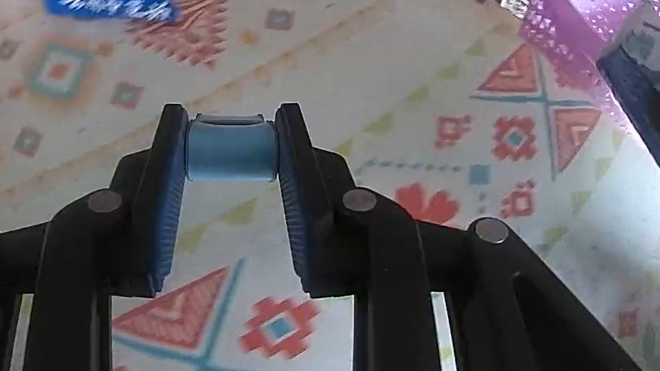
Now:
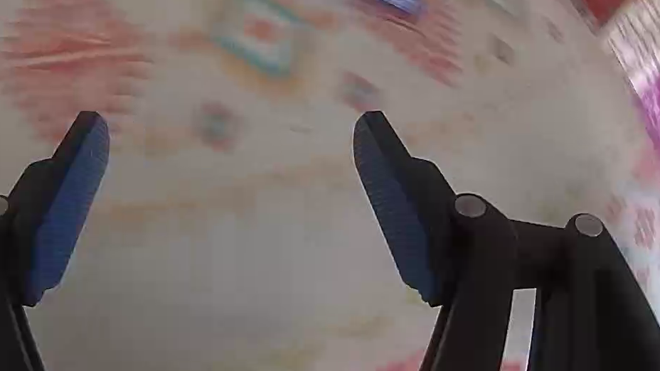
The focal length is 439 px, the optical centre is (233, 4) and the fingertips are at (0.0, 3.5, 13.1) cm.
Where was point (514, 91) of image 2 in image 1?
[289, 51]
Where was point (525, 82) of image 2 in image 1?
[305, 39]
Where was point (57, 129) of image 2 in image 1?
out of view
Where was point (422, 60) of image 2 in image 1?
[186, 54]
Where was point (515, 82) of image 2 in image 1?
[292, 43]
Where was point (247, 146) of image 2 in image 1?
[45, 149]
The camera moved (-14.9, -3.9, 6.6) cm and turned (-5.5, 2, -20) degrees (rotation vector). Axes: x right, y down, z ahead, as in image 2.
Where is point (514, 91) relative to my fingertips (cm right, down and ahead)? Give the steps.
In image 1: (289, 51)
Lens distortion: too large to triangulate
Depth by eye ≈ 21.9 cm
Right of the camera ≈ 16.8 cm
Down from the camera ≈ 5.2 cm
Offset = (right, down, depth) − fingertips = (16.8, 5.2, 21.9) − (0.0, 3.5, 13.1) = (16.8, 1.7, 8.8) cm
Between the fingers? no
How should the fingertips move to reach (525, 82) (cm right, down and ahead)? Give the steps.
In image 1: (305, 39)
Lens distortion: too large to triangulate
Depth by eye ≈ 22.5 cm
Right of the camera ≈ 18.1 cm
Down from the camera ≈ 4.8 cm
Offset = (right, down, depth) − fingertips = (18.1, 4.8, 22.5) − (0.0, 3.5, 13.1) = (18.1, 1.3, 9.4) cm
Between the fingers? no
